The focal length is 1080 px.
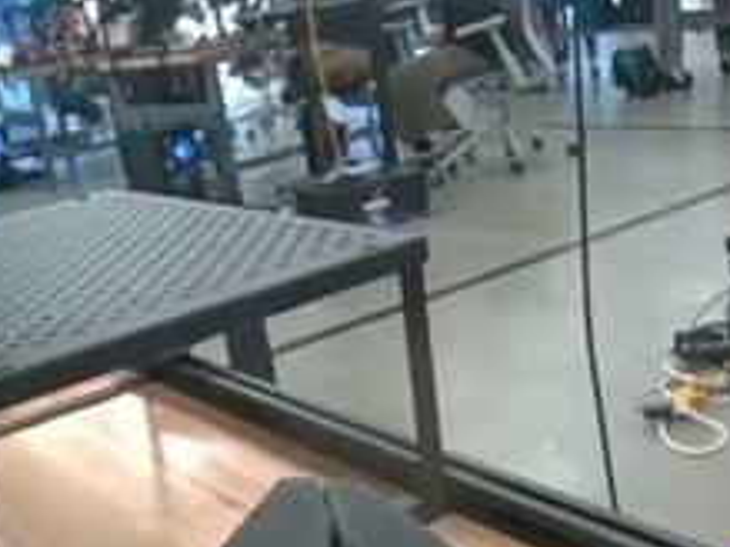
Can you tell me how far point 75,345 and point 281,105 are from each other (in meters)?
3.657

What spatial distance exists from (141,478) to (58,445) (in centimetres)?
9.2

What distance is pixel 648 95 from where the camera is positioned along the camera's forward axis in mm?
4934

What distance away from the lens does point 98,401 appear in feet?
2.353

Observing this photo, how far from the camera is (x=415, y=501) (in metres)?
0.526

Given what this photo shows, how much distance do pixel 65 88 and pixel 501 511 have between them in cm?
400.3

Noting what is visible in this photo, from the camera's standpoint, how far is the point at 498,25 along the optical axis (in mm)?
4304

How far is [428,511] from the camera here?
0.512 metres

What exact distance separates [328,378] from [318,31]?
1.709 meters

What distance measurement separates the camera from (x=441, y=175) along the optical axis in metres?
4.530

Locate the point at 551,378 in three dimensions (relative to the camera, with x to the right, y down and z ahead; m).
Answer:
(0.456, 0.267, 2.771)

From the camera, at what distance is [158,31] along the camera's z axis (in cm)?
422.1

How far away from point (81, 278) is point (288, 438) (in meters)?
0.184

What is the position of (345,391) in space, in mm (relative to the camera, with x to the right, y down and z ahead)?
(-53, 274, 2484)

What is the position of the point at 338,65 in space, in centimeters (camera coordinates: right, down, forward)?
(-10.9, -73.4, 390.9)

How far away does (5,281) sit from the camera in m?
0.505

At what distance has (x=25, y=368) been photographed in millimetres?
371
